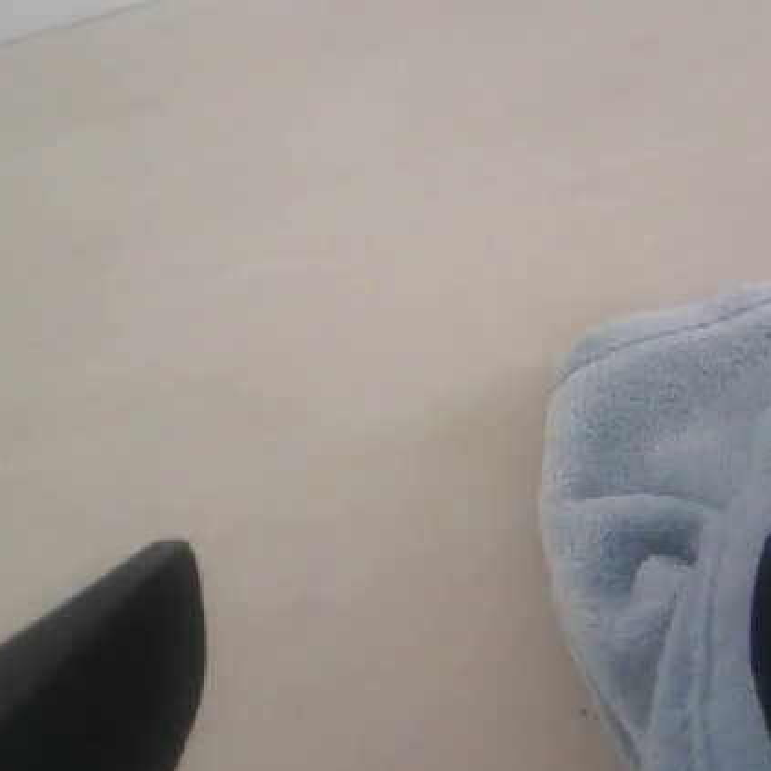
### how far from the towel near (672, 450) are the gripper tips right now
0.228 m.

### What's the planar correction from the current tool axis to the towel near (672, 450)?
Right by 0.070 m / down by 0.064 m.

